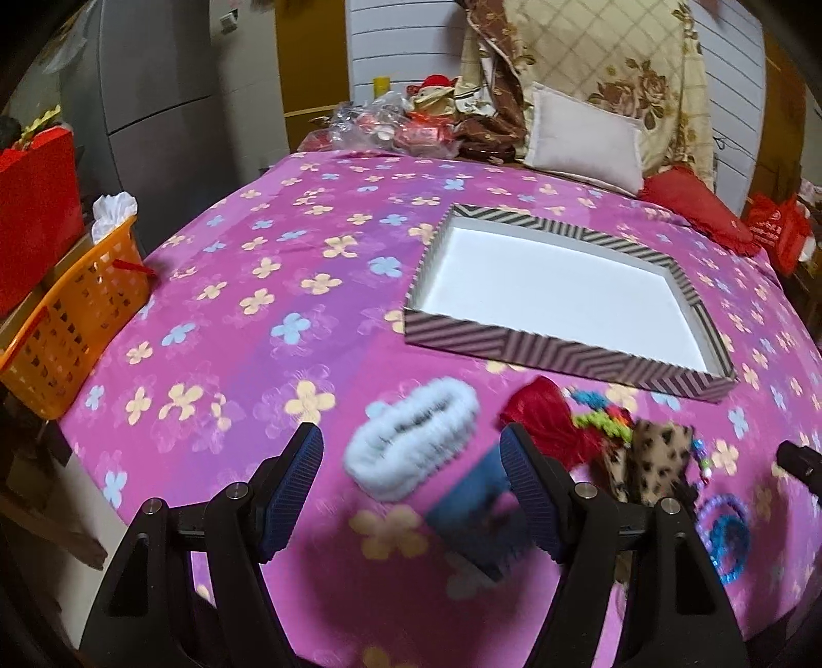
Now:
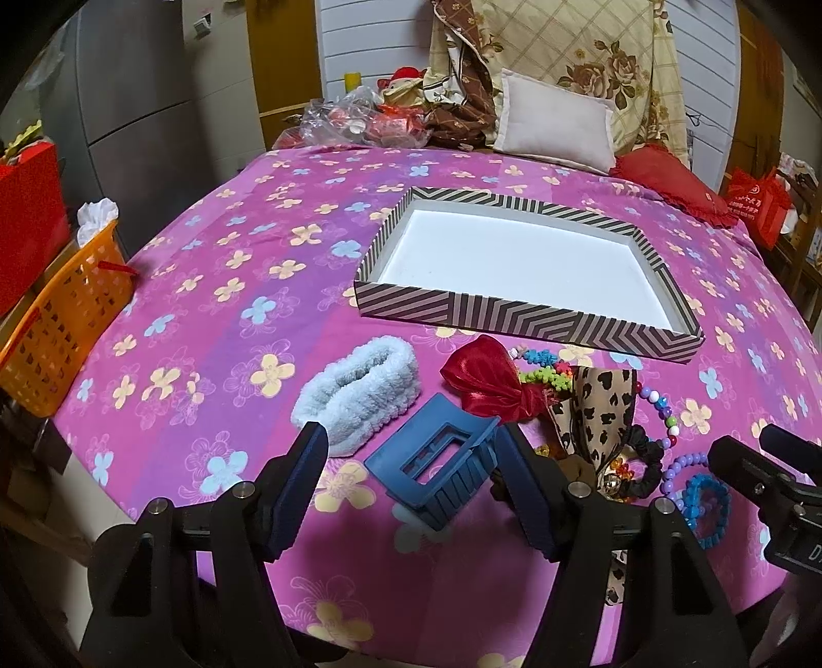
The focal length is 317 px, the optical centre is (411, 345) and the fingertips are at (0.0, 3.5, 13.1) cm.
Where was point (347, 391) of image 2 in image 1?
[408, 439]
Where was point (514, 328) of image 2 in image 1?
[565, 367]
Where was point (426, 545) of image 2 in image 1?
[479, 591]
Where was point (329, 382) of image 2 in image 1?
[386, 427]
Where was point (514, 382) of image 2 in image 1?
[569, 427]
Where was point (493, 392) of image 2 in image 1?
[549, 437]
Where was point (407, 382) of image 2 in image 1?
[468, 428]
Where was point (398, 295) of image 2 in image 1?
[452, 327]
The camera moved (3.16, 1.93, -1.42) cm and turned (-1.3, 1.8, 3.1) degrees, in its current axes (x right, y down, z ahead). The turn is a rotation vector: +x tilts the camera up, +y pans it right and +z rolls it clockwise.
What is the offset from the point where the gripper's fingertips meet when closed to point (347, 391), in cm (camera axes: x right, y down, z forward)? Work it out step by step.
In image 1: (408, 439)
Lens distortion: small
With the camera's turn undone = (408, 439) rotated by (1.3, -1.8, -3.1) degrees = (403, 432)
Parallax in x = 403 − 347 = 56 px
Pixels from centre = 403 − 411 = -8 px
Depth = (focal length × move right − pixels from centre × move ahead) / parallax = (317 × 3.16 − (-8) × (-1.42)) / 56 = (1001.72 − 11.36) / 56 = 990.36 / 56 = 17.7 cm
Right of the camera = (x − centre x) × depth / focal length = (347 − 411) × 17.7 / 317 = -3.6 cm
Down from the camera = (y − centre y) × depth / focal length = (391 − 345) × 17.7 / 317 = 2.6 cm
From the fingertips = (right, down, depth) − fingertips = (-3.6, 2.6, 17.7) − (0.0, 3.5, 13.1) = (-3.6, -0.9, 4.6) cm
Between the fingers? no
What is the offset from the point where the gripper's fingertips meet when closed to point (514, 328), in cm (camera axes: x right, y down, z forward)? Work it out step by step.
In image 1: (565, 367)
Lens distortion: too large to triangulate
Depth ≈ 24.6 cm
Right of the camera ≈ 8.3 cm
Down from the camera ≈ -1.4 cm
From the fingertips = (right, down, depth) − fingertips = (8.3, -1.4, 24.6) − (0.0, 3.5, 13.1) = (8.3, -4.9, 11.5) cm
Between the fingers? no
